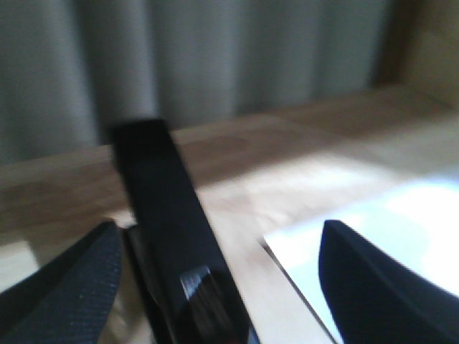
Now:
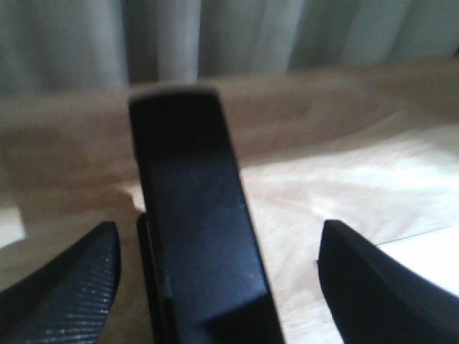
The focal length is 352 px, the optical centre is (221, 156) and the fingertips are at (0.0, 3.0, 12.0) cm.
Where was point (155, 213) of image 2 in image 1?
[136, 199]
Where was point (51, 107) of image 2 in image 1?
[41, 168]
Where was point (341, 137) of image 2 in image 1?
[271, 159]
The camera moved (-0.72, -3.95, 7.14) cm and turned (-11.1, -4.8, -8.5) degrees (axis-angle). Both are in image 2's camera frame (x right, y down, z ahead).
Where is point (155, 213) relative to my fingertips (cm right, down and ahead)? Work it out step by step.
Same point in image 1: (136, 199)
Lens distortion: small
Without the rotation = (136, 199) rotated by (11.1, 4.8, 8.5) degrees = (166, 120)
Parallax in y = 120 - 213 = -93 px
Pixels from centre = 120 - 156 = -36 px
Depth = (focal length * move down - pixels from centre * move ahead) / parallax = (352 * (-3.95) - (-36) * 7.14) / (-93) = (-1390.4 - (-257.04)) / (-93) = -1133.36 / (-93) = 12.2 cm
Right of the camera = (x - centre x) * depth / focal length = (155 - 221) * 12.2 / 352 = -2.3 cm
Down from the camera = (y - centre y) * depth / focal length = (213 - 156) * 12.2 / 352 = 2.0 cm
Offset = (right, down, depth) - fingertips = (-2.3, 2.0, 12.2) - (0.0, 3.0, 12.0) = (-2.3, -1.0, 0.2) cm
Between the fingers? maybe
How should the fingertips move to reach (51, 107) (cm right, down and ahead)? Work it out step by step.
Same point in image 1: (41, 168)
Lens distortion: small
Without the rotation = (41, 168) rotated by (11.1, 4.8, 8.5) degrees = (79, 76)
Parallax in y = 76 - 107 = -31 px
Pixels from centre = 76 - 156 = -80 px
Depth = (focal length * move down - pixels from centre * move ahead) / parallax = (352 * (-3.95) - (-80) * 7.14) / (-31) = (-1390.4 - (-571.2)) / (-31) = -819.2 / (-31) = 26.4 cm
Right of the camera = (x - centre x) * depth / focal length = (51 - 221) * 26.4 / 352 = -12.8 cm
Down from the camera = (y - centre y) * depth / focal length = (107 - 156) * 26.4 / 352 = -3.7 cm
Offset = (right, down, depth) - fingertips = (-12.8, -3.7, 26.4) - (0.0, 3.0, 12.0) = (-12.8, -6.7, 14.4) cm
Between the fingers? no
